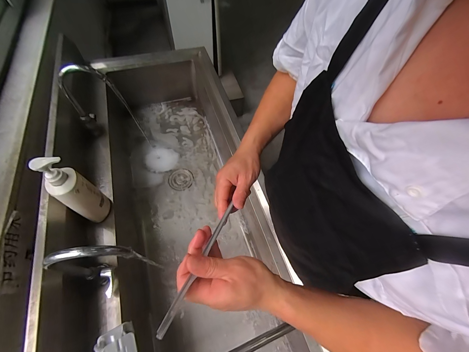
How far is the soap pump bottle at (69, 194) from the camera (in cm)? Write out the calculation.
Edge pixels: (33, 158), (106, 218)
Physical size ≈ 22.9 cm
Size in the image = √((106 − 33)² + (218 − 158)²) = 94 px
Focal length ≈ 210 px
Depth = focal length × physical size ÷ size in the image = 210 × 22.9 ÷ 94 = 51.2 cm
